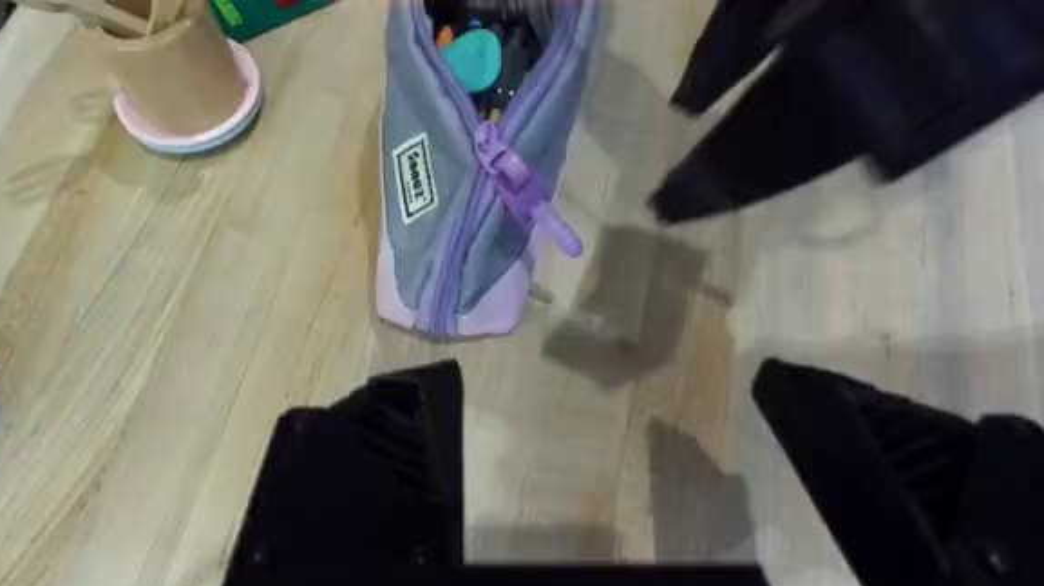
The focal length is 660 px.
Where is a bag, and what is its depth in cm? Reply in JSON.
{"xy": [471, 170], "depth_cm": 25.8}
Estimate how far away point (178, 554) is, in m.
0.286
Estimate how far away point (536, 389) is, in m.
0.316
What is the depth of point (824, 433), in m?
0.144
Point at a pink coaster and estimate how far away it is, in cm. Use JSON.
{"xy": [169, 143], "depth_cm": 35.1}
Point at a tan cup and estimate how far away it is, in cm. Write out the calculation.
Position in the image: (172, 66)
Opposite edges: (123, 92), (233, 55)
Size in the image = √((233 - 123)² + (92 - 55)²) = 116 px
Real size ≈ 5.7 cm
Depth = focal length × real size / size in the image = 660 × 5.7 / 116 = 32.4 cm
